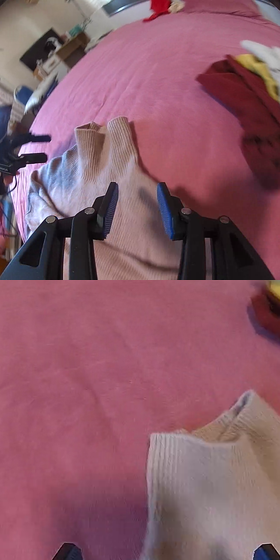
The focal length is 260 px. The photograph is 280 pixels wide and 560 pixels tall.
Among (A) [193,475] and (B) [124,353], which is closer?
(A) [193,475]

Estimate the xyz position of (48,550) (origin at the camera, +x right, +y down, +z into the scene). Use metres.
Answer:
(-0.059, 0.077, 0.141)

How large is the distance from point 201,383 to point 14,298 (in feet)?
0.858

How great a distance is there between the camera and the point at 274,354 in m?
0.268

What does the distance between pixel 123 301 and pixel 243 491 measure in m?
0.244

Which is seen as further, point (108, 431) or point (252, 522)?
point (108, 431)

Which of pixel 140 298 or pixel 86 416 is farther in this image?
pixel 140 298

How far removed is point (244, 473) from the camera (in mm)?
165

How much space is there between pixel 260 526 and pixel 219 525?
0.031 metres

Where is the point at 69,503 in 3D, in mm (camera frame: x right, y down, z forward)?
(-47, 52, 159)

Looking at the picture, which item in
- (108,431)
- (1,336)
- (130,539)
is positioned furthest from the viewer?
(1,336)

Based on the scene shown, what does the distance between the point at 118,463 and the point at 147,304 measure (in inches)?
7.92

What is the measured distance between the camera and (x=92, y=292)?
0.975ft

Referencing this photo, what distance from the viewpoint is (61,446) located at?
0.593 feet

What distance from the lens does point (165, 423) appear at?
19.8cm

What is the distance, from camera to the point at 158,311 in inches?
11.10

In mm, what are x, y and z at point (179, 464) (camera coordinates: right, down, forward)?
(25, 28, 165)

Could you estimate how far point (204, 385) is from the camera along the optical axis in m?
0.225

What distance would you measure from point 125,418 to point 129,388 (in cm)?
3.1

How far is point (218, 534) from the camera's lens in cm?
14.5

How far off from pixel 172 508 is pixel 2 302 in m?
0.320

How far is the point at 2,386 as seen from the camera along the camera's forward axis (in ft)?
0.680

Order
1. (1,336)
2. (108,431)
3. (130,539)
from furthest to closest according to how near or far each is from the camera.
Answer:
1. (1,336)
2. (108,431)
3. (130,539)
